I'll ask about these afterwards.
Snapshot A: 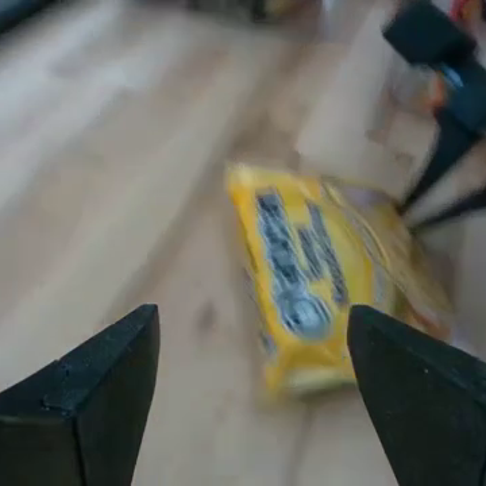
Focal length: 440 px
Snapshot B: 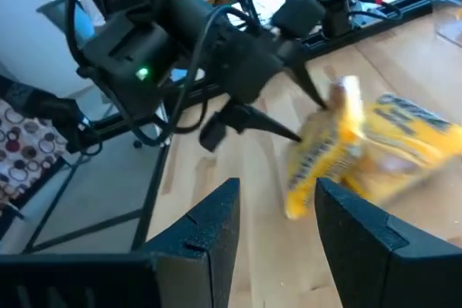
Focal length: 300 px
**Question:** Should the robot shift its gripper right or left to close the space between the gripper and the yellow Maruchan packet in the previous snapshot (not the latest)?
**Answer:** Right.

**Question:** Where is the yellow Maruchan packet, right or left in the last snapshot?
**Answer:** Right.

